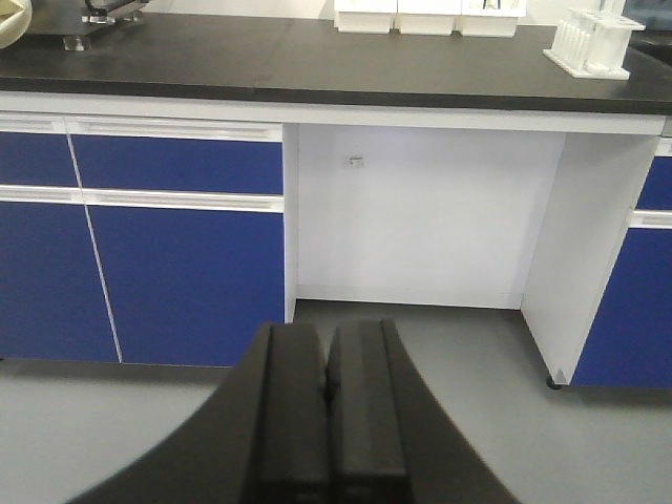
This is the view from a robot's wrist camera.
Compare the point at column 540, row 357 with the point at column 613, row 299: which one is closer to the camera?
Answer:
The point at column 613, row 299
Please compute the straight-line distance between the point at column 613, row 299 and the point at column 477, row 79.
Answer:
0.535 meters
Looking at this photo, what's the depth of the point at column 542, row 113?
Answer:
0.886 meters
i need the depth for the point at column 477, row 79
Answer:
0.973 meters
Check whether the distance from the camera to the point at column 582, row 356 is below 0.6 meters. Return a boolean.
Answer:
False
Give me the depth of the point at column 123, row 198.
Answer:
1.021 meters
Depth reading at the point at column 164, row 172?
Answer:
0.989 meters
